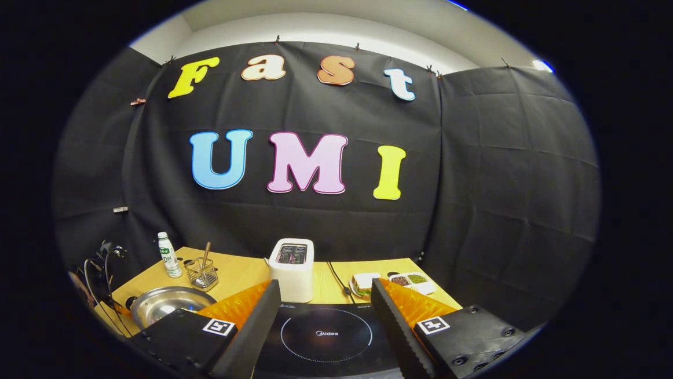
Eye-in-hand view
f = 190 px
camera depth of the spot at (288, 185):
83.2cm
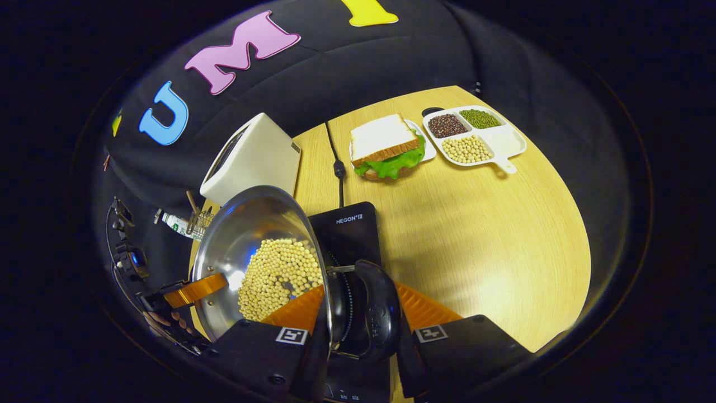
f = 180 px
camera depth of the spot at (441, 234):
19.1cm
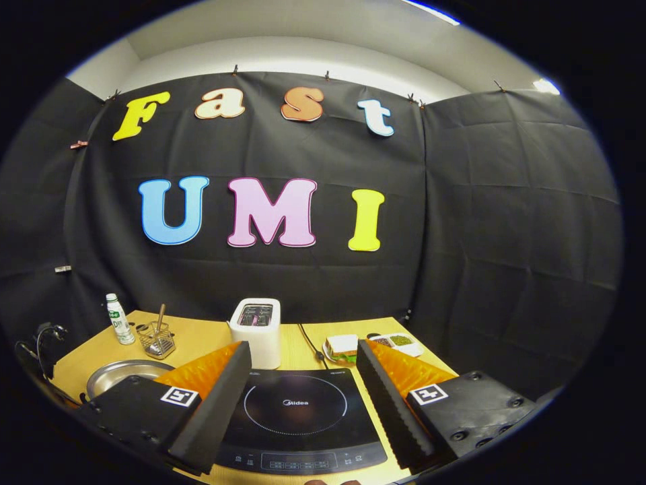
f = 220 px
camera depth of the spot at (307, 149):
85.7cm
